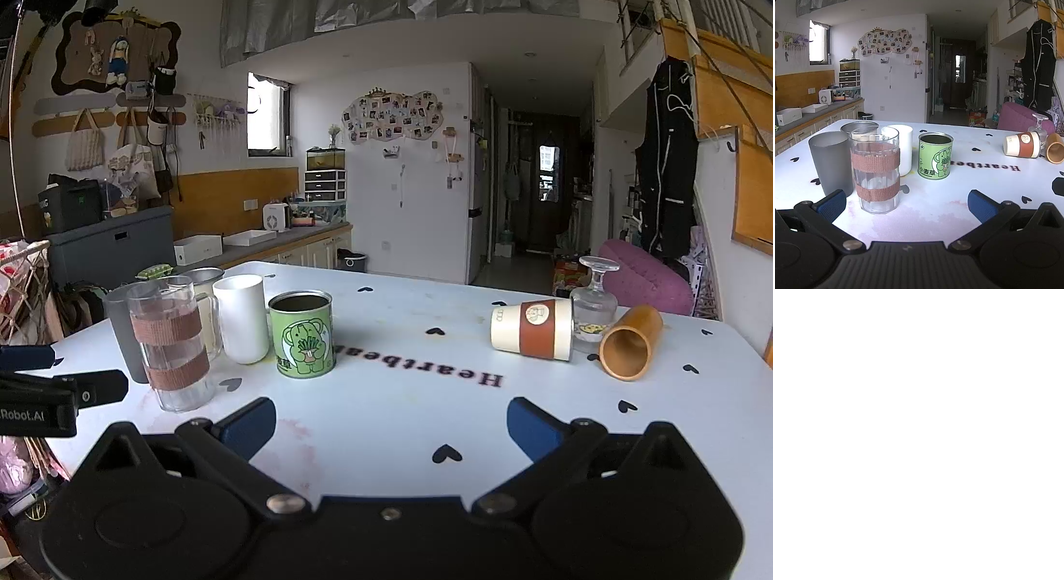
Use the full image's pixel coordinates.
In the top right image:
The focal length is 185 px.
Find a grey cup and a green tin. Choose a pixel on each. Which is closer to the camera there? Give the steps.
Grey cup: at (832, 163), depth ≈ 26.8 cm
Green tin: at (936, 156), depth ≈ 34.8 cm
Comparison: 26.8 < 34.8
Closer: grey cup
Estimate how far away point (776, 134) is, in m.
1.23
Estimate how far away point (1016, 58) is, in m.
2.02
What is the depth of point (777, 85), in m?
1.70
